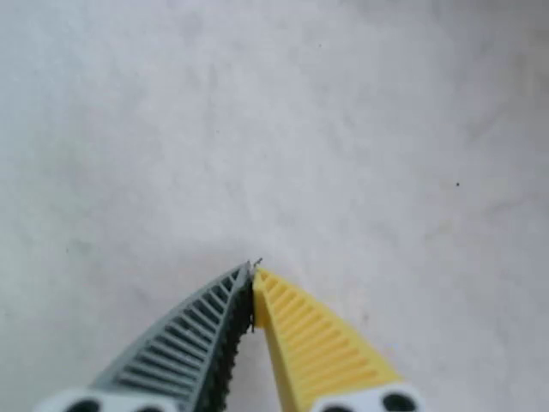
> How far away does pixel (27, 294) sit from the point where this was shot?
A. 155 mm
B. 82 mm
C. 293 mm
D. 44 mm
A
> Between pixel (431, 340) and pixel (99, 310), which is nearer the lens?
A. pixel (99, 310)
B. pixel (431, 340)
B
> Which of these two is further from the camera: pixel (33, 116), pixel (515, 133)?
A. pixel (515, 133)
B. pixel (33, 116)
B
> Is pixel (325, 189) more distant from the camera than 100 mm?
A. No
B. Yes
B
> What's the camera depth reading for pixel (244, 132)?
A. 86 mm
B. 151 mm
B
